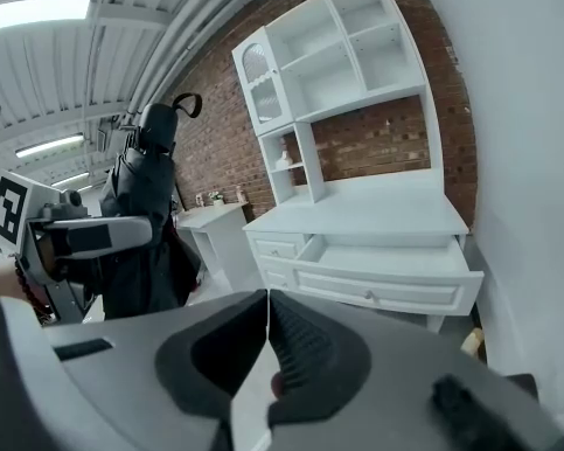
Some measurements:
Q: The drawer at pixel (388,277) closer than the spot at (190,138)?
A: Yes
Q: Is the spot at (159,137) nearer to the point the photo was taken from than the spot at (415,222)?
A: Yes
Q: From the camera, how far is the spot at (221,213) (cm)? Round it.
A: 163 cm
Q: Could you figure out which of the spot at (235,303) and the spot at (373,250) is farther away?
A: The spot at (373,250)
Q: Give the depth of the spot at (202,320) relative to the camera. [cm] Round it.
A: 7 cm
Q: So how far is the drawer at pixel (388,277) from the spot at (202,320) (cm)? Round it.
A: 51 cm
